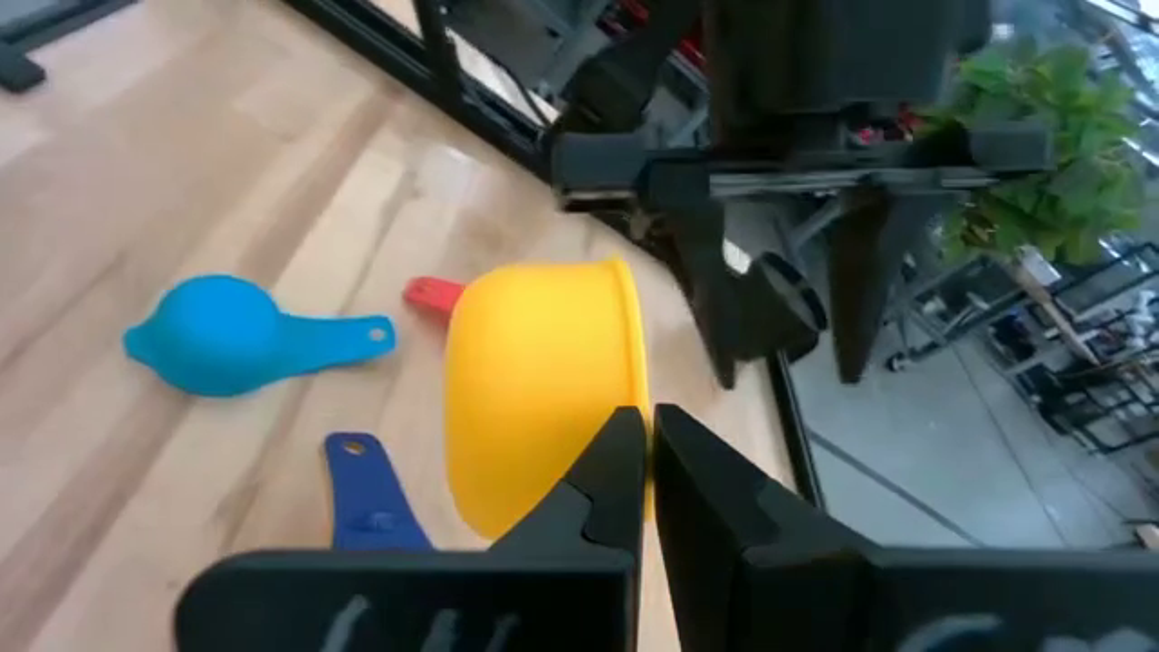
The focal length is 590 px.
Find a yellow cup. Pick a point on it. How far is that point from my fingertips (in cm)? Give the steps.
Where the fingertips would meet: pixel (638, 430), depth ≈ 10.9 cm
Yellow cup: pixel (540, 392), depth ≈ 11.1 cm
Forward = object depth − fingertip depth = 11.1 − 10.9 = 0.2 cm
Right of the fingertips ≈ -1.8 cm
Down from the fingertips ≈ -0.7 cm
Total distance = √(forward² + right² + down²) = √(0.2² + (-1.8)² + (-0.7)²) = 1.9 cm
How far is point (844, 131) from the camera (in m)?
0.216
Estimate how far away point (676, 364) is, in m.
0.613
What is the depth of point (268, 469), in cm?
30.2
